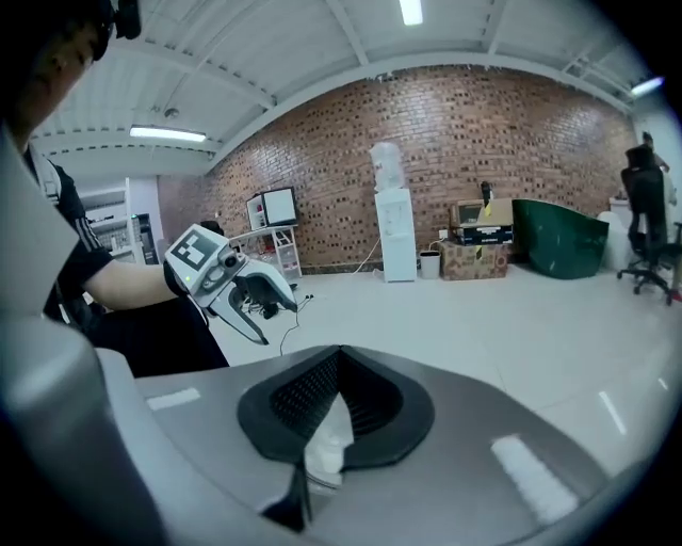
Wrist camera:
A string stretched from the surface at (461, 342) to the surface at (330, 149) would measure 2.217 m.
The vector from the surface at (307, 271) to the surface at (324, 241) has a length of 0.528 m.
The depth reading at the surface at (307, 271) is 2.321 m.
